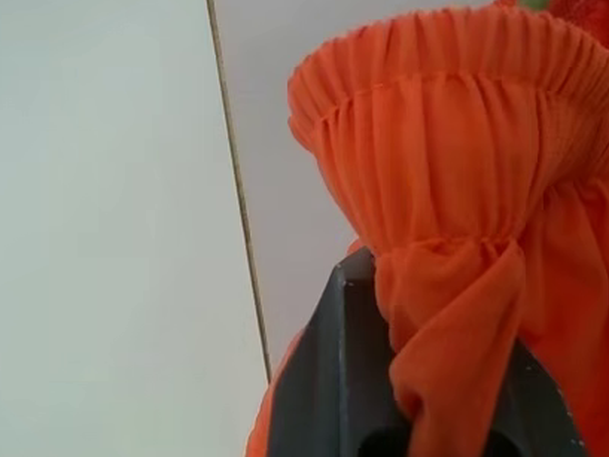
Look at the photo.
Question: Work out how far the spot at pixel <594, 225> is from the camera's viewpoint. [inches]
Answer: 3.9 in

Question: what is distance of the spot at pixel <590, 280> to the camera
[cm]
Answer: 9.4 cm

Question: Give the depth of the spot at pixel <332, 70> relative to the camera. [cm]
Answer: 6.8 cm

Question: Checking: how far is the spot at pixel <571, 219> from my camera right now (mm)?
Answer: 92 mm

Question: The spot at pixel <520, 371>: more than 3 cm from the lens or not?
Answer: yes

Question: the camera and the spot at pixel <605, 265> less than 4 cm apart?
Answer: no

